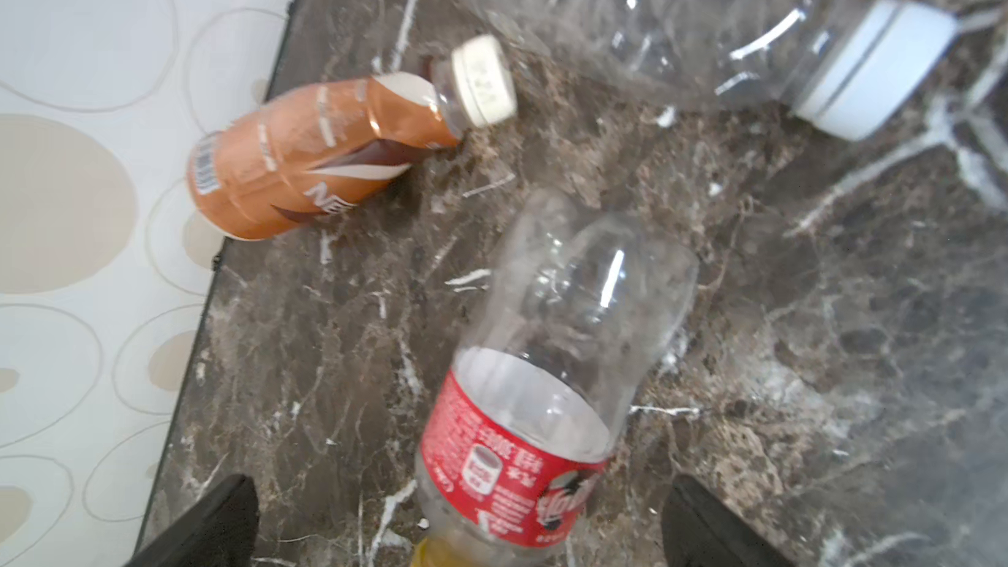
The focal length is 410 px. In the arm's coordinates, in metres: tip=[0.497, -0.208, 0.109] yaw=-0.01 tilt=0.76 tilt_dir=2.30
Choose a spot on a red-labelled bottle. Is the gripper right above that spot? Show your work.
Red-labelled bottle: pixel (540, 403)
Going straight down, the gripper lands at: (517, 451)
Offset right in the picture ~ 0.006 m
Offset up in the picture ~ 0.013 m
Picture right, in the arm's axes = (cos(yaw), sin(yaw)) = (cos(-0.01), sin(-0.01)) = (1.000, -0.010)
Picture up, in the arm's axes = (-sin(yaw), cos(yaw)) = (0.010, 1.000)
Move = offset right * picture right + offset up * picture up = 0.006 * (1.000, -0.010) + 0.013 * (0.010, 1.000) = (0.006, 0.013) m
Goal = tip + move = (0.497, -0.208) + (0.006, 0.013) = (0.503, -0.195) m
Distance to move = sqrt(0.006**2 + 0.013**2) = 0.014 m
Lined up (within 0.02 m)? 0.014 < 0.02, so yes
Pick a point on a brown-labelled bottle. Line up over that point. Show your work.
Brown-labelled bottle: pixel (310, 161)
Going straight down, the gripper lands at: (517, 451)
Offset right in the picture ~ -0.099 m
Offset up in the picture ~ 0.099 m
Picture right, in the arm's axes = (cos(yaw), sin(yaw)) = (cos(-0.01), sin(-0.01)) = (1.000, -0.010)
Picture up, in the arm's axes = (-sin(yaw), cos(yaw)) = (0.010, 1.000)
Move = offset right * picture right + offset up * picture up = -0.099 * (1.000, -0.010) + 0.099 * (0.010, 1.000) = (-0.098, 0.100) m
Goal = tip + move = (0.497, -0.208) + (-0.098, 0.100) = (0.399, -0.108) m
Distance to move = sqrt((-0.098)**2 + 0.100**2) = 0.140 m
Lined up before the move (within 0.02 m)? 0.140 >= 0.02, so no
